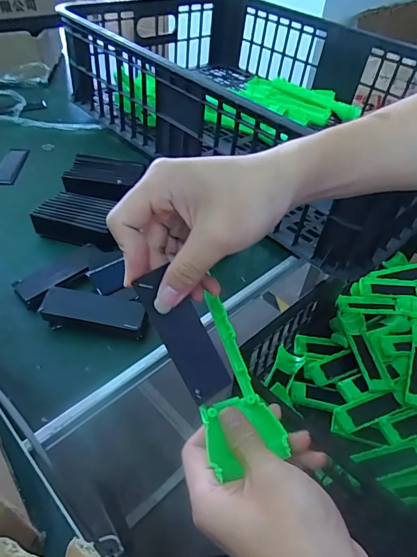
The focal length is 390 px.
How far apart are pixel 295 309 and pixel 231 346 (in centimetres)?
42.4

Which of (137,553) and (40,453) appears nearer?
(40,453)

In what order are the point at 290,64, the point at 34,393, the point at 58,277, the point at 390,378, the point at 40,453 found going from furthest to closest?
the point at 290,64 → the point at 390,378 → the point at 58,277 → the point at 34,393 → the point at 40,453

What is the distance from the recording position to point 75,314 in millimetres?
346

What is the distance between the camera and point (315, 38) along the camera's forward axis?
0.733m

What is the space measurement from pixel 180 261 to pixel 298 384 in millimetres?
540

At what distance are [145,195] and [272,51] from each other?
73.9cm

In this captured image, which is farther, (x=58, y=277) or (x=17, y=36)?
(x=17, y=36)

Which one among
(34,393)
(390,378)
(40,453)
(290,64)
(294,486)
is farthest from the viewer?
(290,64)

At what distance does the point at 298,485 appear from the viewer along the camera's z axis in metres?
0.214

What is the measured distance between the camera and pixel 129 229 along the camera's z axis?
0.232m

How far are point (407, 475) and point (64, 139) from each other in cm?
74.5

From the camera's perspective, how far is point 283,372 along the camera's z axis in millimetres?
719

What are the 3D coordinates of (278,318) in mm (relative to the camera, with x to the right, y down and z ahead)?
(118, 68, 656)

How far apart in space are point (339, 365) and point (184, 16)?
72.6cm

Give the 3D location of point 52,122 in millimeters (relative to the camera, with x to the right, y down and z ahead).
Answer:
(-259, -258, 648)

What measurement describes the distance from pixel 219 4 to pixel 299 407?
80.1cm

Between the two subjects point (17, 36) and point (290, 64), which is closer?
point (17, 36)

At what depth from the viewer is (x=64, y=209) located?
443mm

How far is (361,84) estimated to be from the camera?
0.703 m

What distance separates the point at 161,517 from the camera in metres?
0.878

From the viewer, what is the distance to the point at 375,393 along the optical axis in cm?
66.3

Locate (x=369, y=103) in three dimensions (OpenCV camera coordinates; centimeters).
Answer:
(28.7, -31.1, 71.1)
